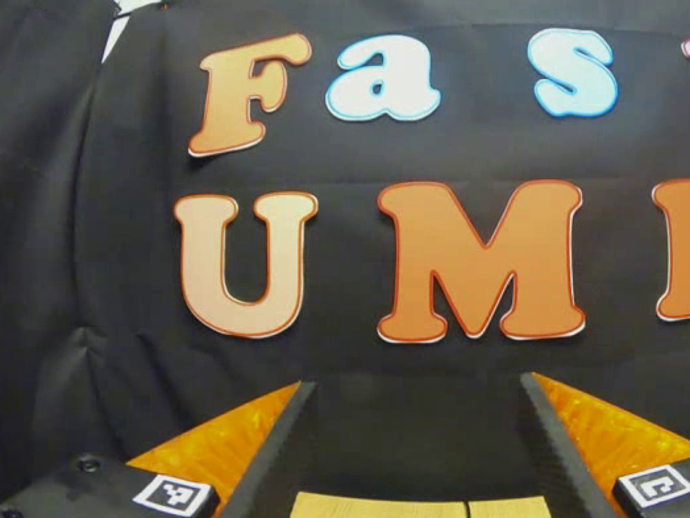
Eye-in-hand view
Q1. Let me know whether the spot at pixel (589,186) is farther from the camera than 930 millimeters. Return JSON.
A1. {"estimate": false}

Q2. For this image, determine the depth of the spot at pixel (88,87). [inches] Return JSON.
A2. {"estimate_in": 32.9}

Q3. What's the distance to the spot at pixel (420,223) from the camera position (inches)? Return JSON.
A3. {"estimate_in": 26.5}

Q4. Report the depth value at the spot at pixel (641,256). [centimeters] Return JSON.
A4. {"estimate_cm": 56.9}

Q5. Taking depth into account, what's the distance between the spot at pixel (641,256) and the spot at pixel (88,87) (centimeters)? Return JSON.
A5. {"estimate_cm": 128.7}

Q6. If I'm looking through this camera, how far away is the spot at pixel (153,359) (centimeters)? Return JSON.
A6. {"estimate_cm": 78.6}

